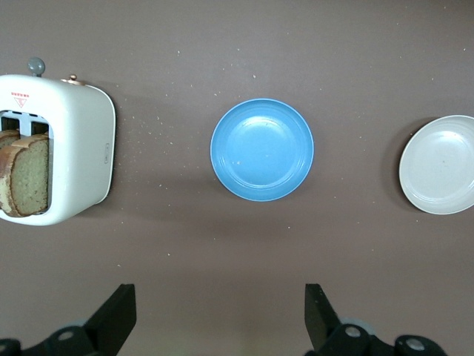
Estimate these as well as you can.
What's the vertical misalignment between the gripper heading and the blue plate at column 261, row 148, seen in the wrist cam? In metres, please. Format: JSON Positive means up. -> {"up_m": 0.090}
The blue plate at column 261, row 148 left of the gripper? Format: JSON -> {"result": false}
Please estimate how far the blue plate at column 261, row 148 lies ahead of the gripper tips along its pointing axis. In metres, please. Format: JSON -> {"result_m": 0.414}
